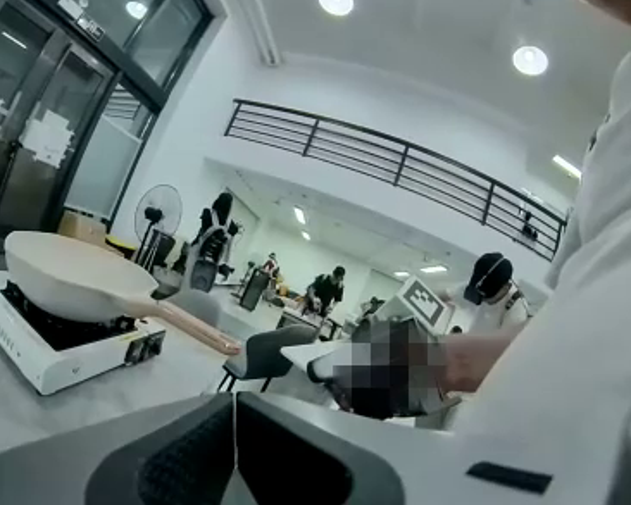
(1) Find the depth of pixel (324, 118).
1: 424 centimeters
2: 806 centimeters
3: 223 centimeters
Solution: 1
(2) Pixel (464, 224) to pixel (412, 140), how far?
1: 151 centimeters
2: 333 centimeters
3: 69 centimeters
Solution: 1
(3) Which is the more faraway one, pixel (464, 224) or pixel (88, 292)?
1: pixel (464, 224)
2: pixel (88, 292)
Solution: 1
(4) Depth to pixel (240, 93), please.
1: 228 centimeters
2: 448 centimeters
Solution: 2
